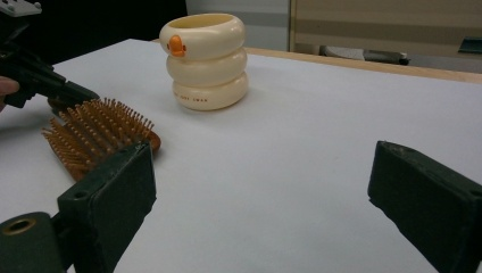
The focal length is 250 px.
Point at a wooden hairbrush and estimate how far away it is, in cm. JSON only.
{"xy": [102, 127], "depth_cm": 24.5}
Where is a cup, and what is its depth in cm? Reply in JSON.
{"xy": [201, 38], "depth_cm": 26.1}
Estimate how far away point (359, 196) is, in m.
0.19
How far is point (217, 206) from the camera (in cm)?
19.5
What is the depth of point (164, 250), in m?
0.17
